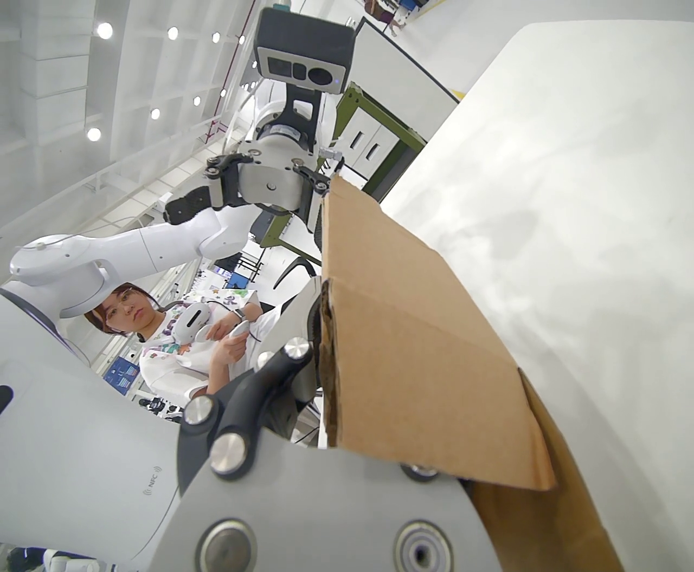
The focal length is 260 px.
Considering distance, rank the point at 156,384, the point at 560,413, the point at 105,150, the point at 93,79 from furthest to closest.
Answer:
1. the point at 105,150
2. the point at 93,79
3. the point at 156,384
4. the point at 560,413

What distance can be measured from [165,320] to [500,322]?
3.359ft

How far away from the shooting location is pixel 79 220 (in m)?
4.019

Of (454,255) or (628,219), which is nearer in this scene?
(628,219)

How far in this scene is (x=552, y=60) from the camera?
0.960 ft

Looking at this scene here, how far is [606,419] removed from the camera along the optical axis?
0.438 ft

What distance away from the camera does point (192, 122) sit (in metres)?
5.581

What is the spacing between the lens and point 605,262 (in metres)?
0.169

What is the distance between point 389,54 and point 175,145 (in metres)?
5.937

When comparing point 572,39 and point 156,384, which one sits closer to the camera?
point 572,39

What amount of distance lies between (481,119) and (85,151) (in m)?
5.809

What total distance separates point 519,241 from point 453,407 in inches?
8.81

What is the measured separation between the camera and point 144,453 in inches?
14.04

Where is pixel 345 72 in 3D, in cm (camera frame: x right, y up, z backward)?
(0.0, 13.5, -17.5)

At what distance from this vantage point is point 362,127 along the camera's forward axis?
4.843ft

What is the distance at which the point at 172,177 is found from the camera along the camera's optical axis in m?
5.235

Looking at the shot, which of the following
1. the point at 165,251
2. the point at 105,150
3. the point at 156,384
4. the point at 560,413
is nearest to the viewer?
the point at 560,413

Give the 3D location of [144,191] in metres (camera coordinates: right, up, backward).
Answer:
(-3.920, 1.494, -4.848)

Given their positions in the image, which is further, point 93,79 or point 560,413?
point 93,79

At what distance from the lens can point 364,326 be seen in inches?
2.92

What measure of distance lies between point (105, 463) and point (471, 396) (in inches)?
19.40

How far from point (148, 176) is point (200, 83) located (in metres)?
2.222

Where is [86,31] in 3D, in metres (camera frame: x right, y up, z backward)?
(-3.611, 3.285, -3.068)
